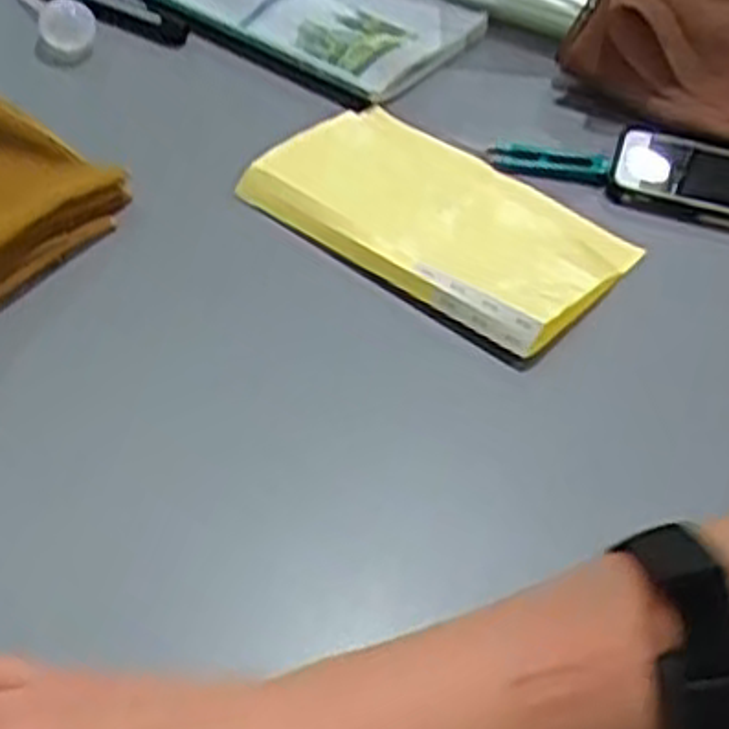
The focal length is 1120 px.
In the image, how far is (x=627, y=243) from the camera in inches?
24.93

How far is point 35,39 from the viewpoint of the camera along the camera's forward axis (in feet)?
2.267

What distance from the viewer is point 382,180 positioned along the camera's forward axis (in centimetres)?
61.7

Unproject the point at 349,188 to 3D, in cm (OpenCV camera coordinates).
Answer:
(-0.8, -9.4, 60.8)

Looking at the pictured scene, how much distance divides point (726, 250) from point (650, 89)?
0.363 feet

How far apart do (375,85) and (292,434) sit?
0.693 feet

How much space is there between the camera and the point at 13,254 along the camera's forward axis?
0.532 m

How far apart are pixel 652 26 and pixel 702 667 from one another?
0.437m

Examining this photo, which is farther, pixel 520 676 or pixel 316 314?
pixel 316 314

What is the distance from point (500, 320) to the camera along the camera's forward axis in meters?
0.553

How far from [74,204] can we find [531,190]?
0.251 metres

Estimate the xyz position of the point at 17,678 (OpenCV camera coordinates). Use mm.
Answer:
(-102, 92, 322)

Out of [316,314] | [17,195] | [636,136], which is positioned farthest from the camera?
[636,136]

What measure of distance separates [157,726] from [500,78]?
52.4cm

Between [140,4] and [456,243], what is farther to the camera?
[140,4]

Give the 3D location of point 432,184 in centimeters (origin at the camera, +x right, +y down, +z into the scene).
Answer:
(3.7, -9.8, 62.7)

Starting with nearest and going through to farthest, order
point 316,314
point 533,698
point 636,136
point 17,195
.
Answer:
point 533,698, point 17,195, point 316,314, point 636,136

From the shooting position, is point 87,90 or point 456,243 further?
point 87,90

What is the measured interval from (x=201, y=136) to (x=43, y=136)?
10.6cm

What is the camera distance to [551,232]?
616 millimetres

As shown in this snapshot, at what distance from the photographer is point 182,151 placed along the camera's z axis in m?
0.674

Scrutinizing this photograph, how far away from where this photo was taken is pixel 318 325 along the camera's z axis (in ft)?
2.011

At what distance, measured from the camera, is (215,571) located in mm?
730
